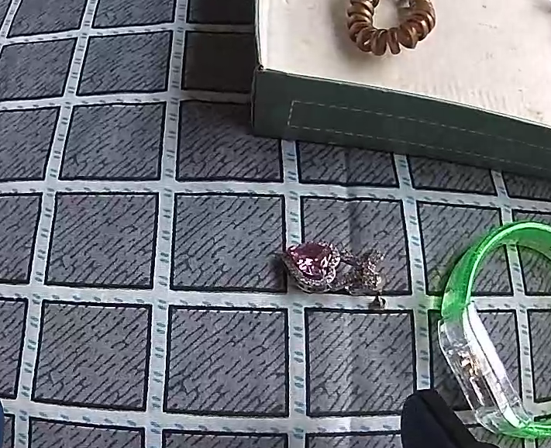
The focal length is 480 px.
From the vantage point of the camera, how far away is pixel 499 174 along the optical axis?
0.599 ft

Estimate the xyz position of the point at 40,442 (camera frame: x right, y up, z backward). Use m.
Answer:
(-0.071, -0.068, -0.125)

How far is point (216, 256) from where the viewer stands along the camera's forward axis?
6.14 inches

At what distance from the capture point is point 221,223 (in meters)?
0.160

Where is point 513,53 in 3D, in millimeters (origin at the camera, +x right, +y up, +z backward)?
(120, 85, -206)

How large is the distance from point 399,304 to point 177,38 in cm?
13.9

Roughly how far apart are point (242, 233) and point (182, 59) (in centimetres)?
8.1

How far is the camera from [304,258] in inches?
5.98

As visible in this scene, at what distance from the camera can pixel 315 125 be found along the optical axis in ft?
0.541

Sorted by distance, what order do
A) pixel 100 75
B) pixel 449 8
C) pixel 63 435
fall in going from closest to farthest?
pixel 63 435 → pixel 100 75 → pixel 449 8

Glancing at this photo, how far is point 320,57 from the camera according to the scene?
0.623 ft

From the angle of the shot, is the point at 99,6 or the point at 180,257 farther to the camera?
the point at 99,6

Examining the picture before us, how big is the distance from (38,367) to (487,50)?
23.1cm

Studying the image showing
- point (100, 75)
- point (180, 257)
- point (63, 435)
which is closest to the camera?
point (63, 435)

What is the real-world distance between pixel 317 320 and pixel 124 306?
6.2 centimetres

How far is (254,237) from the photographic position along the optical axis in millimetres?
160

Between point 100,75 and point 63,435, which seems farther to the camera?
point 100,75

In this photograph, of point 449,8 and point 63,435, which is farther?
point 449,8

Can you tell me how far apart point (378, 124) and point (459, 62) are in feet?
0.240

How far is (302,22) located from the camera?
0.651ft

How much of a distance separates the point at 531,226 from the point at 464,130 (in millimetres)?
42

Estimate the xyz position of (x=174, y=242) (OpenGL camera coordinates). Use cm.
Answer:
(-3.3, -0.6, -15.6)

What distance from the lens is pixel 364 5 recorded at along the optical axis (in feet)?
0.626
